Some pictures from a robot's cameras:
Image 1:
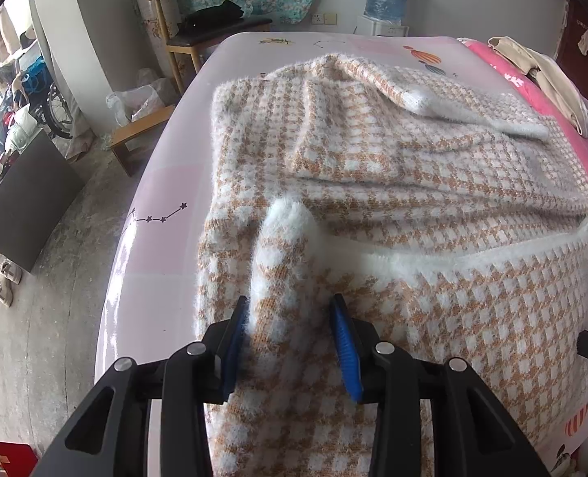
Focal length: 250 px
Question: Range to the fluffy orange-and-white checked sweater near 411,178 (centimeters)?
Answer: 14.5 centimeters

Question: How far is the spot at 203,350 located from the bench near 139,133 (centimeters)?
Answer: 97.8 centimeters

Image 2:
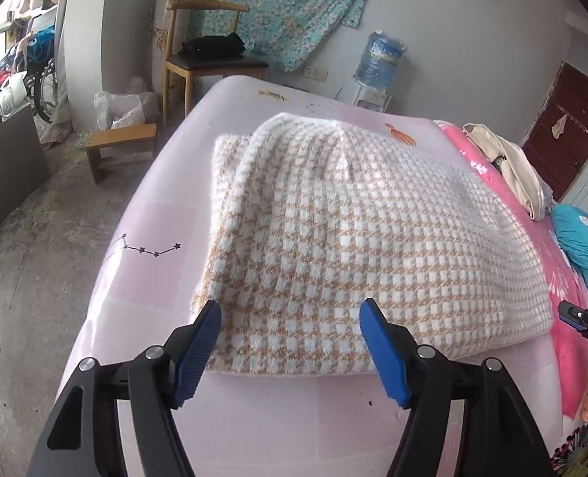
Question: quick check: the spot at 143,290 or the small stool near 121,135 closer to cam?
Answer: The spot at 143,290

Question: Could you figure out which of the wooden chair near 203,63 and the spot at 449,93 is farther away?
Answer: The spot at 449,93

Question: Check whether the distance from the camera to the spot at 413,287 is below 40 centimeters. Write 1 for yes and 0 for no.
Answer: 1

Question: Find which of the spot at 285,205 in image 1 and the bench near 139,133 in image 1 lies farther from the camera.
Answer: The bench near 139,133 in image 1

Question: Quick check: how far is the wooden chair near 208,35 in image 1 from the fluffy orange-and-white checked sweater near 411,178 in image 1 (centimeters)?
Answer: 101.1 centimeters

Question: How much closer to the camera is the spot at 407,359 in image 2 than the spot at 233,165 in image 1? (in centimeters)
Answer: 8.7 centimeters

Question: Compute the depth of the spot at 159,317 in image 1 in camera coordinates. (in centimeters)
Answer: 13.5 centimeters

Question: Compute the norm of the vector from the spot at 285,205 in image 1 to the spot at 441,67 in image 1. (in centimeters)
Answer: 45.8 centimeters

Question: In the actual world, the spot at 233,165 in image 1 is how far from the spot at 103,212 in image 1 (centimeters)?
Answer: 98.9 centimeters

